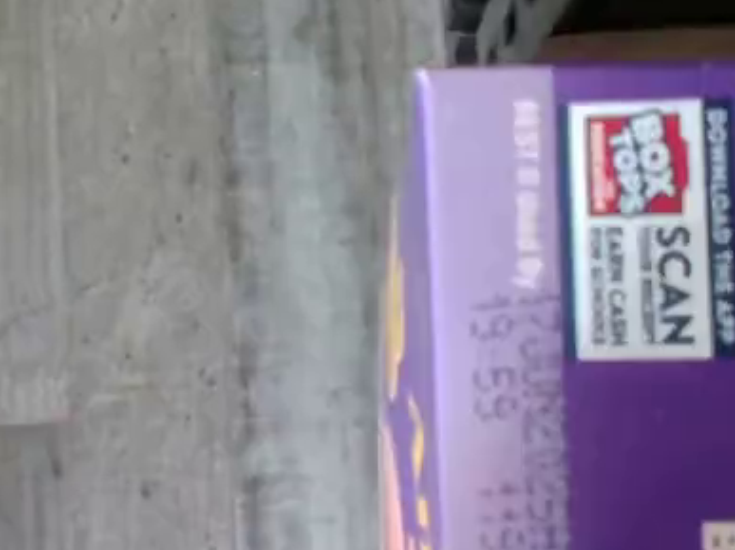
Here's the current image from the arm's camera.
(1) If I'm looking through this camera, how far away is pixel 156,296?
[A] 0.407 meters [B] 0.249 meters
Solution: A
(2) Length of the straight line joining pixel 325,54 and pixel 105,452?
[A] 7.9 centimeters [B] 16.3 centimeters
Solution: B
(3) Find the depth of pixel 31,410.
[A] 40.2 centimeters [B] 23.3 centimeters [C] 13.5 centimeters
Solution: A
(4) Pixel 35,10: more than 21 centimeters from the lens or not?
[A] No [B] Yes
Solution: B
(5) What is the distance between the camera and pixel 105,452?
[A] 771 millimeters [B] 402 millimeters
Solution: B
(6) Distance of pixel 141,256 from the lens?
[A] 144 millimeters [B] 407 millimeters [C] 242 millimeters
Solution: B
